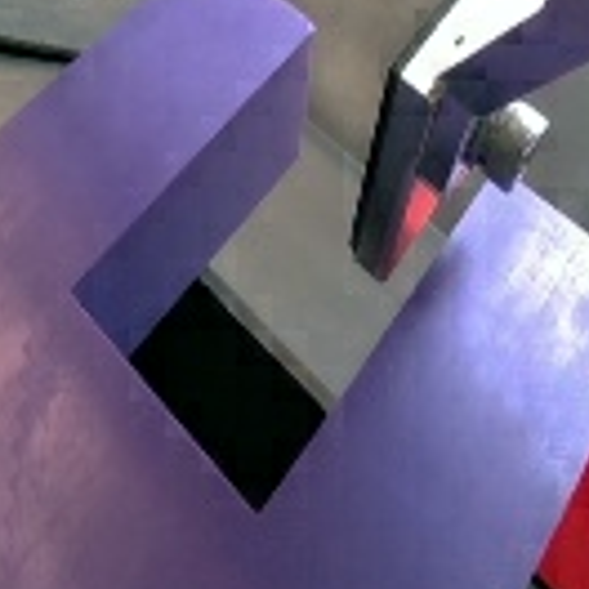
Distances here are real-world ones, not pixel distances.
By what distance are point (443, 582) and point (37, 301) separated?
8.7 centimetres

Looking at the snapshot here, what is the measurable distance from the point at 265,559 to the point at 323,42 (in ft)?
1.600

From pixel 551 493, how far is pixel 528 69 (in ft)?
0.191

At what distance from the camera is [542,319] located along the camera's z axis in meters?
0.154

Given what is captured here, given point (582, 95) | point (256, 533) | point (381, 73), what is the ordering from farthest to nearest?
point (381, 73) > point (582, 95) > point (256, 533)

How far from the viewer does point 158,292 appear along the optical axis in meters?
0.177

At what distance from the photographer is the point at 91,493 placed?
12.4 centimetres

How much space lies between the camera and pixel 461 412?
14.2cm

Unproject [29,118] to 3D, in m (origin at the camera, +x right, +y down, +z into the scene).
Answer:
(-0.065, -0.032, 0.161)

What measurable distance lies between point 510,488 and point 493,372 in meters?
0.018

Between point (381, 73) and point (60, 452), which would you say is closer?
point (60, 452)

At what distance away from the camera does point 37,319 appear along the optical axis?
13.8cm

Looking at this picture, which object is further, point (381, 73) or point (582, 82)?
point (381, 73)

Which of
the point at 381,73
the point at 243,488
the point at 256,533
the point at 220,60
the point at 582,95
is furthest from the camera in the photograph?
the point at 381,73

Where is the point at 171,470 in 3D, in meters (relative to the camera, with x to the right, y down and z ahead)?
(-0.023, 0.024, 0.129)

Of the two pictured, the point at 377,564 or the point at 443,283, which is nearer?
the point at 377,564

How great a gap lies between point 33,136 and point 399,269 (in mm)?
290

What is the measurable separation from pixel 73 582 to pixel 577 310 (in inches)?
4.29

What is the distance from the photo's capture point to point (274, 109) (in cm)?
18.6

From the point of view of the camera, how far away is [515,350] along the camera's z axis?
0.490 ft

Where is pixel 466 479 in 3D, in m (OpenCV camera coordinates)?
(0.031, 0.025, 0.136)

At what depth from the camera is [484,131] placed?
15.9cm

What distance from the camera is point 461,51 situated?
138mm
